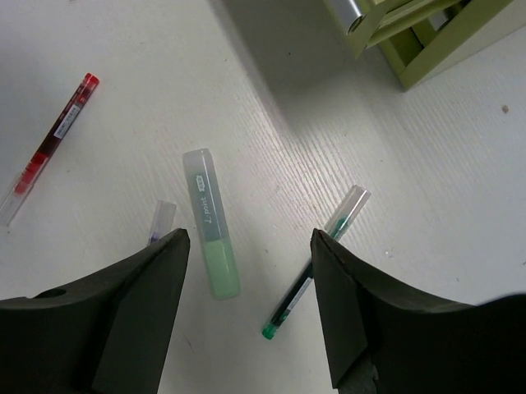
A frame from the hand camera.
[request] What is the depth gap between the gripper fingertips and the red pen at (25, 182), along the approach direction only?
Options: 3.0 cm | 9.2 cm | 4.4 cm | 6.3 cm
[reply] 9.2 cm
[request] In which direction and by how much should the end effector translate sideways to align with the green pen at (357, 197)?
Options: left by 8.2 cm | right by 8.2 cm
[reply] right by 8.2 cm
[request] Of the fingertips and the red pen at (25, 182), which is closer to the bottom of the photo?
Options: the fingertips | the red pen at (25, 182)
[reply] the fingertips
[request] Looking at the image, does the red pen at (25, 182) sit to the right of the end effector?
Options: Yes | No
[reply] No
